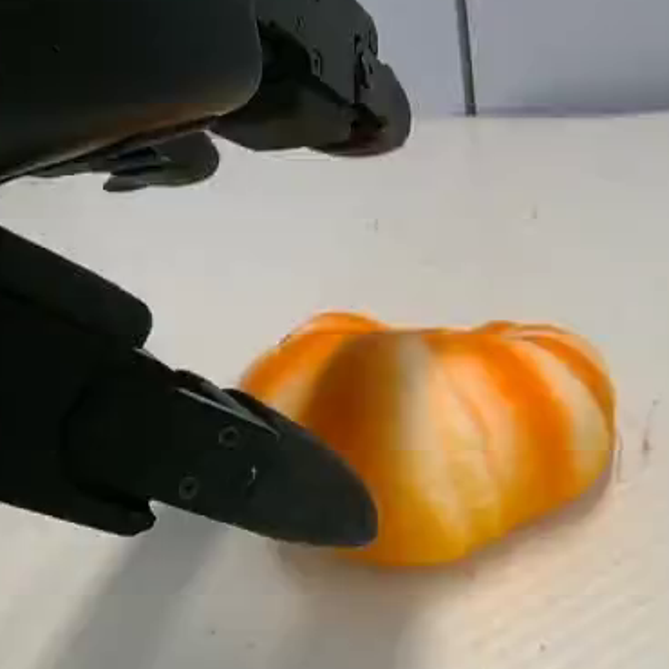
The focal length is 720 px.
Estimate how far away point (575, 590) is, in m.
0.17
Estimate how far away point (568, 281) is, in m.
0.30
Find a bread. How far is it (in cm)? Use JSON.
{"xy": [445, 427], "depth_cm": 17.3}
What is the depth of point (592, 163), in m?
0.41
